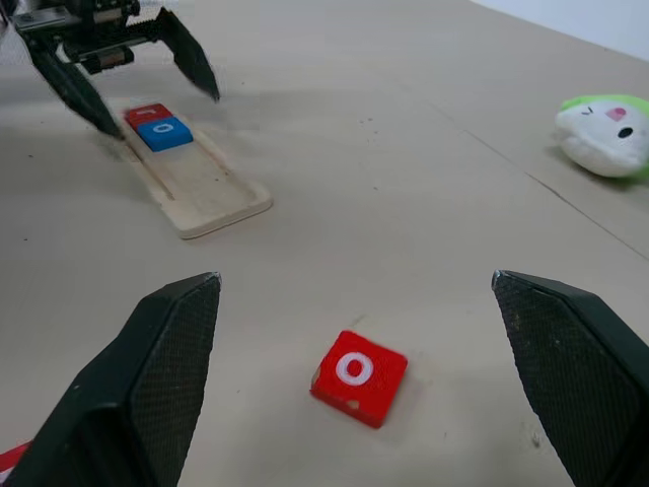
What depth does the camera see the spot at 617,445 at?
Close to 6.1 centimeters.
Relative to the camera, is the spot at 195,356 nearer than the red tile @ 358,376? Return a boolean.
True
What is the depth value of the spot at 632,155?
It's roughly 25.7 centimeters from the lens.
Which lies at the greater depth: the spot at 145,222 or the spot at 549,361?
I'd go with the spot at 145,222.
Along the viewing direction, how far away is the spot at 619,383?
Its depth is about 6.1 centimeters.
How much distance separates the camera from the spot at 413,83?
Looks like 40.2 centimeters.
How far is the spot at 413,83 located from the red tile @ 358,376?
approx 33.6 centimeters
